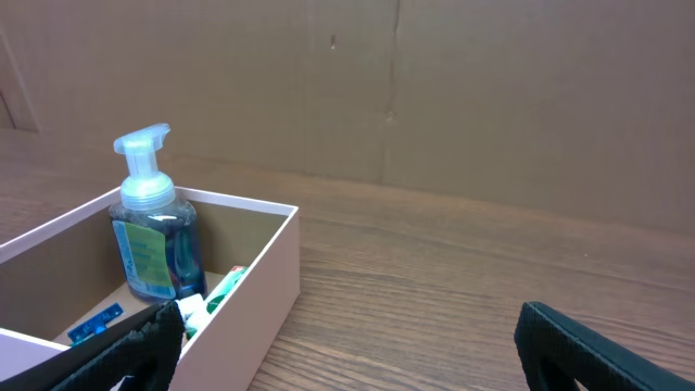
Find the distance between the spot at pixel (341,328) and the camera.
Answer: 13 in.
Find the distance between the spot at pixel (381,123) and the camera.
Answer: 23 in.
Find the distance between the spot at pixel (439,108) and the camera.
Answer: 22 in.
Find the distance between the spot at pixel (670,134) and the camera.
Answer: 19 in.
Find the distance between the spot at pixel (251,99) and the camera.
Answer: 25 in.
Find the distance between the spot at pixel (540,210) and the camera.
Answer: 23 in.
